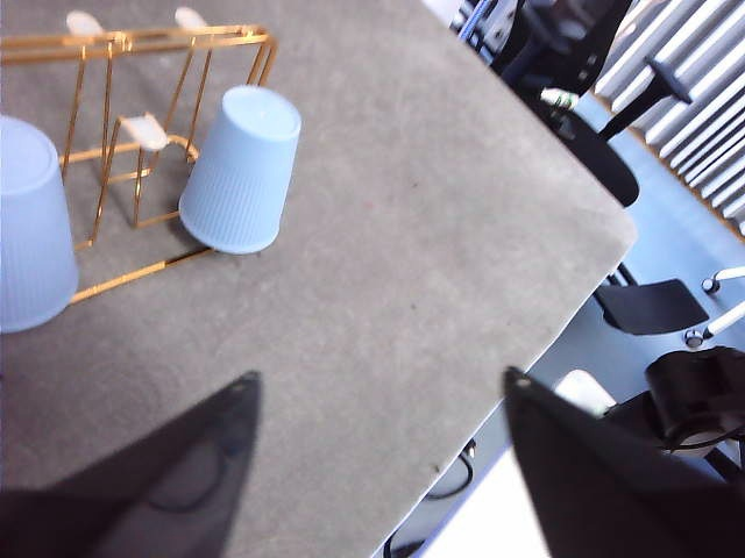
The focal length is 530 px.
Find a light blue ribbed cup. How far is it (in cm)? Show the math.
Pixel: (231, 204)
Edge pixels: (215, 247), (280, 95)
Span in pixels = √((280 - 215)² + (247 - 95)²) = 165 px
True span ≈ 12.8 cm
Depth = focal length · true span / span in pixels = 530 · 12.8 / 165 = 41.1 cm
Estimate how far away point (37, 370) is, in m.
0.358
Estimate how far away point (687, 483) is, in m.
0.078
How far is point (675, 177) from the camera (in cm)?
321.1
